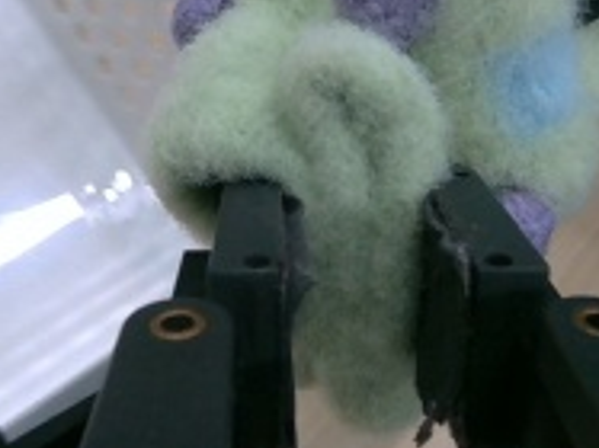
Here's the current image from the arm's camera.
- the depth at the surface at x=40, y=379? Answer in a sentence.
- The camera is separated from the surface at x=40, y=379 by 22 centimeters.
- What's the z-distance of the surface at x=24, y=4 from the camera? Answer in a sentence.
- In this image, the depth of the surface at x=24, y=4 is roughly 27 centimeters.
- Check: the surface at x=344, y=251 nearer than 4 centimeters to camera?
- No.
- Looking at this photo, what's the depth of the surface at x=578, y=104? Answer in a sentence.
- The distance from the camera to the surface at x=578, y=104 is 10 centimeters.
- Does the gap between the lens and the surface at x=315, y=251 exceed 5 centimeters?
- Yes.
